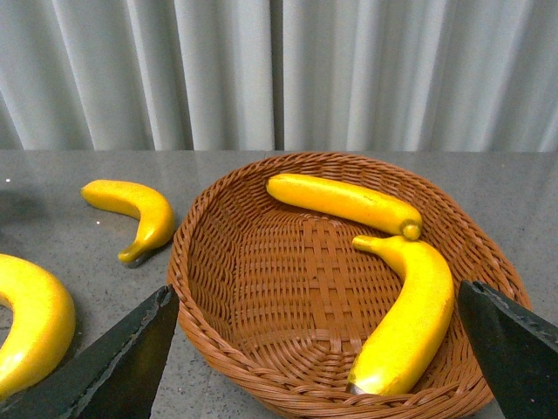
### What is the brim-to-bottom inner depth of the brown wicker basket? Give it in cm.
5.8

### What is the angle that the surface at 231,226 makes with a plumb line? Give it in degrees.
30

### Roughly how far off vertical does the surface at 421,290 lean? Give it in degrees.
81

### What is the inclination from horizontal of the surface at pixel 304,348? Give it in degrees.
1

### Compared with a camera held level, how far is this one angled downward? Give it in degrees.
29

